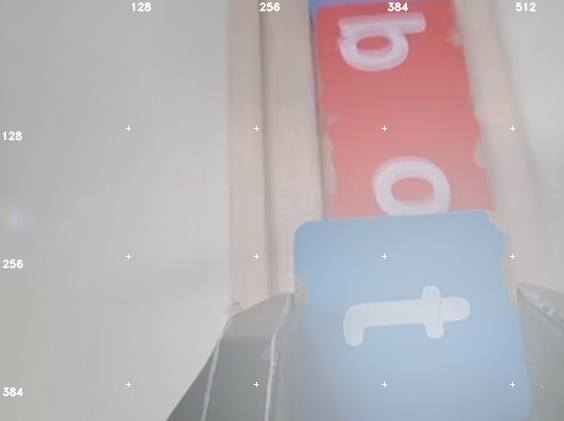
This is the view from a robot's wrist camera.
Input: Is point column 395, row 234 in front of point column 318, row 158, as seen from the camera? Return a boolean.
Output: True
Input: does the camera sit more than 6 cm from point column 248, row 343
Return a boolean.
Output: True
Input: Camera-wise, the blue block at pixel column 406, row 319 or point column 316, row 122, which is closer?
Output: The blue block at pixel column 406, row 319.
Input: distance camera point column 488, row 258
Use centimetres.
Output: 9.4 cm.
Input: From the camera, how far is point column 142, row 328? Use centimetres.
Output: 12.8 cm.
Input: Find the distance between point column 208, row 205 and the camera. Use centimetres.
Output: 13.9 cm.
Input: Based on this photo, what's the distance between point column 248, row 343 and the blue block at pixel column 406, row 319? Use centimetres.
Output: 2.4 cm.
